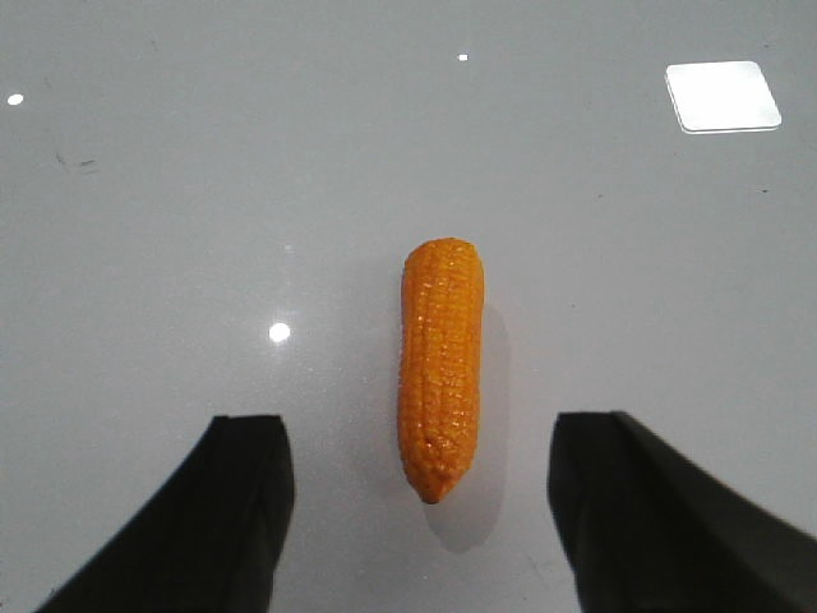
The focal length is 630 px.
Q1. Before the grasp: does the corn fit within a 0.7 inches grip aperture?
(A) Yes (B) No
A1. B

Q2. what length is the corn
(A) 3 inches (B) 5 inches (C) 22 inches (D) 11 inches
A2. B

